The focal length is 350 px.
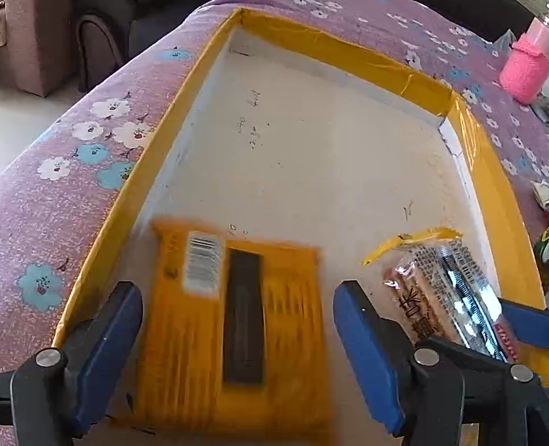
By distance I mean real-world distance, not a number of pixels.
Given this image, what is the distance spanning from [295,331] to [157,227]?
73 millimetres

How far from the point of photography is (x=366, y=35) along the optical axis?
1.190 ft

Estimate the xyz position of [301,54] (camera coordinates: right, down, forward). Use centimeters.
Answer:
(2.6, -14.6, 28.1)

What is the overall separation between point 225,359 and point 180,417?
0.090 feet

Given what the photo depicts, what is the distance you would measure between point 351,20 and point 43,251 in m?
0.47

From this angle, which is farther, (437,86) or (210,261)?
(437,86)

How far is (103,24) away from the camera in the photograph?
1008 millimetres

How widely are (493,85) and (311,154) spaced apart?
44.2 cm

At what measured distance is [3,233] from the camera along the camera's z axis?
0.13 m

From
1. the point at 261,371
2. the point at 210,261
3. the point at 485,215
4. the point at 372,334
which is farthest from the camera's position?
the point at 485,215

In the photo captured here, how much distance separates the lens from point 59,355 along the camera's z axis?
7.3 centimetres

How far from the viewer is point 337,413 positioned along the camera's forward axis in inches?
5.33

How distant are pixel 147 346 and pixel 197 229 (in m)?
0.06

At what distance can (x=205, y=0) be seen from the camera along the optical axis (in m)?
1.16

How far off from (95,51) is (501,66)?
132.1cm

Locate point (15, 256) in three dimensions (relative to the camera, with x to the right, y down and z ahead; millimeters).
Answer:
(-116, 18, 128)

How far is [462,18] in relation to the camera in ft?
3.94

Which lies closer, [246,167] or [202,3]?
[246,167]

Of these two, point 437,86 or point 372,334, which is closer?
point 372,334

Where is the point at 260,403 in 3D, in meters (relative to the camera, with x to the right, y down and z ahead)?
(-0.004, 0.065, 0.115)

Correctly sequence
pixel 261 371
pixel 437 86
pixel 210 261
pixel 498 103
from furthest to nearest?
1. pixel 498 103
2. pixel 437 86
3. pixel 210 261
4. pixel 261 371

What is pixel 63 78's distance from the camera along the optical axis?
1.18m

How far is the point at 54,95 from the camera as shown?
1187 mm
